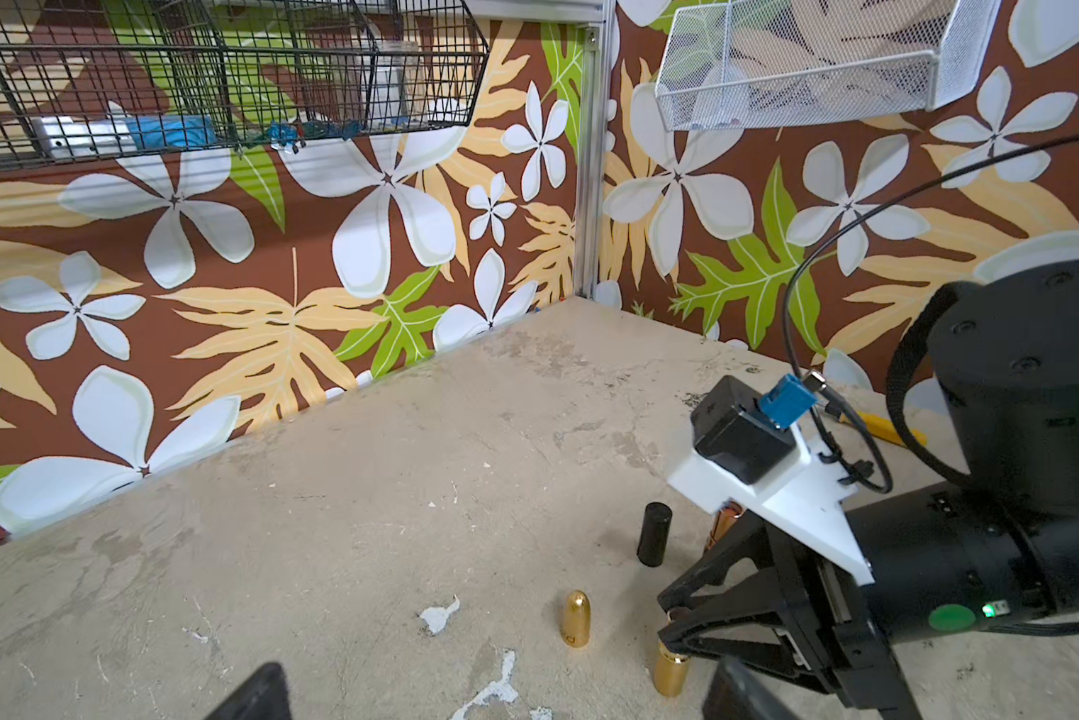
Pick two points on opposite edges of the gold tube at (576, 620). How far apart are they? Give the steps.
Physical size ≈ 4.0 cm
Edges: (576, 590), (576, 647)
Size in pixels = 647 - 590 = 57 px
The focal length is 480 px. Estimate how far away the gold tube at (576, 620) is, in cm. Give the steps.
Depth = focal length * physical size / size in pixels = 480 * 4.0 / 57 = 33.7 cm
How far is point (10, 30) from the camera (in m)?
0.351
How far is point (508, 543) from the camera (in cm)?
40.2
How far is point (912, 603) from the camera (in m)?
0.198
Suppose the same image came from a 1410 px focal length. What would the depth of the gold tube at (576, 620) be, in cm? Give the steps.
Depth = focal length * physical size / size in pixels = 1410 * 4.0 / 57 = 98.9 cm
